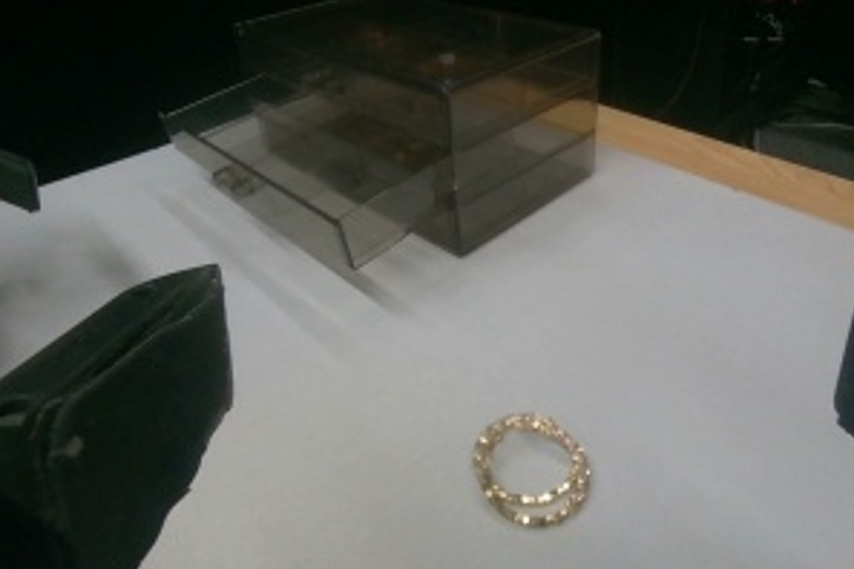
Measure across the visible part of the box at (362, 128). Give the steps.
Real size ≈ 30.4 cm
Edge pixels: (165, 120), (593, 139)
Size in pixels = √((593 − 165)² + (139 − 120)²) = 428 px
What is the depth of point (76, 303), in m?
0.369
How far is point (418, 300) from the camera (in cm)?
34.9
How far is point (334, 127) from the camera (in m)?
0.411
